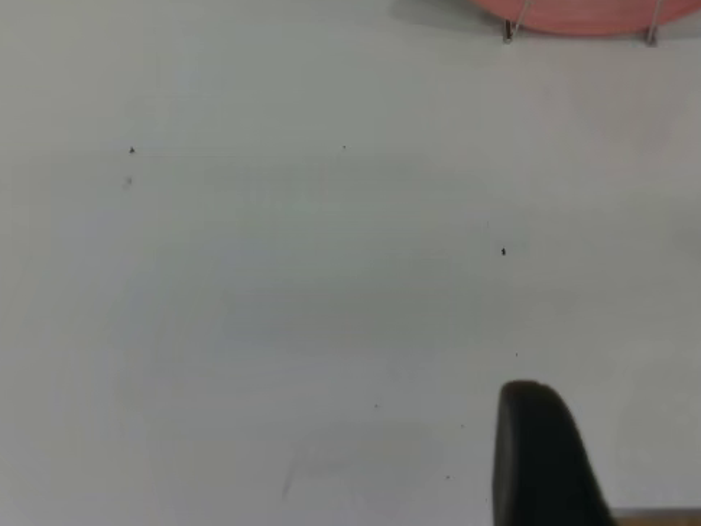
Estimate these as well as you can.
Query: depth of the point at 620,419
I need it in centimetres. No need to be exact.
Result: 43
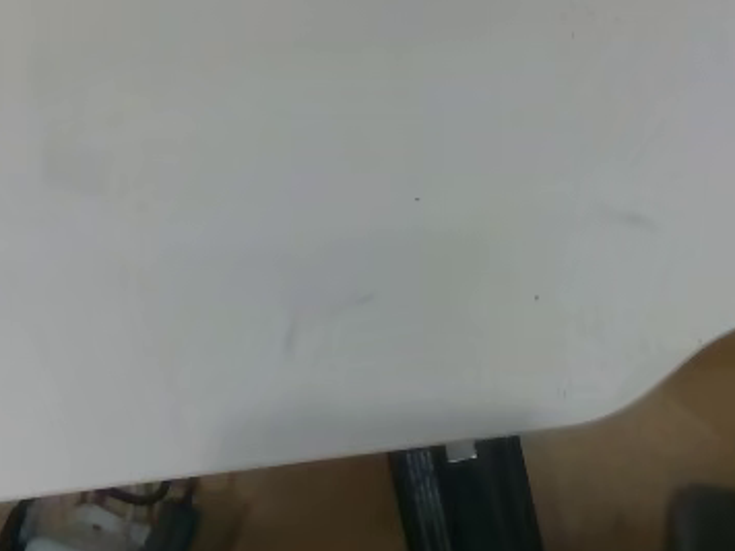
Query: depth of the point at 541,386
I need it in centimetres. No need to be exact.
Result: 38
